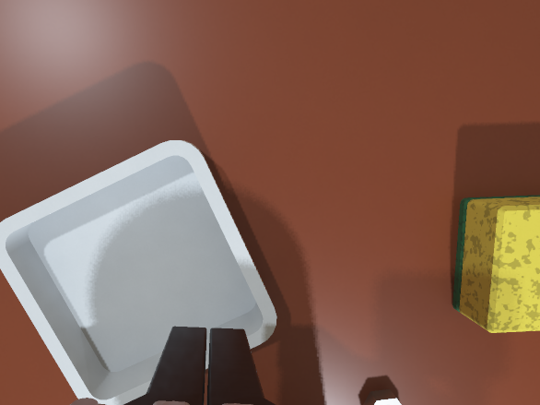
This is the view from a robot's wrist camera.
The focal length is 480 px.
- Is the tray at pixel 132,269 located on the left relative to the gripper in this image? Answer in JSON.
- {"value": true}
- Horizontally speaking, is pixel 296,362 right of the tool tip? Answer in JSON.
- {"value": true}
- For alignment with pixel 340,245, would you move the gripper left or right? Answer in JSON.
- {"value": "right"}
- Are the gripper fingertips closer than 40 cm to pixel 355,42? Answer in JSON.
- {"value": true}
